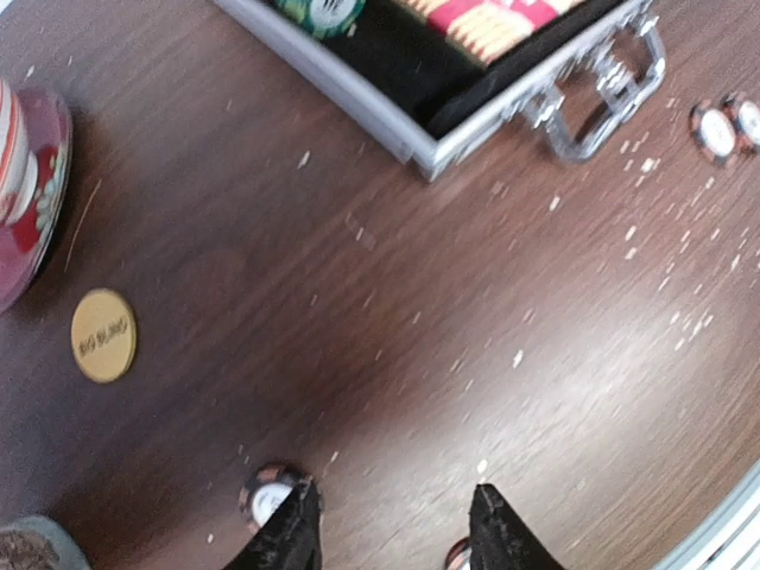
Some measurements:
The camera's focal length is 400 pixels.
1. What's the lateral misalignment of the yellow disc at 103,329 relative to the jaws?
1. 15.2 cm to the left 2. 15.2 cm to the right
1. 15.2 cm to the left
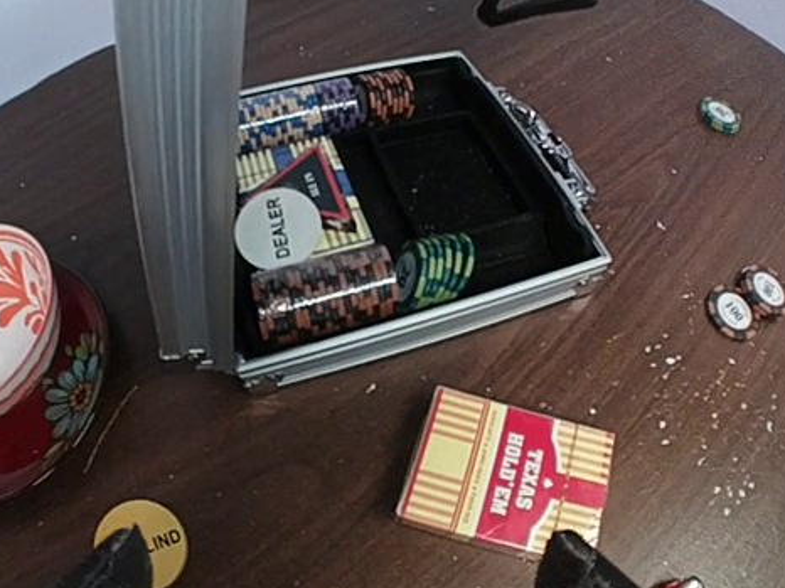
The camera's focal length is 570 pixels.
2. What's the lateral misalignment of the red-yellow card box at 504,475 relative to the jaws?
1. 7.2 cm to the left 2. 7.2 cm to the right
2. 7.2 cm to the right
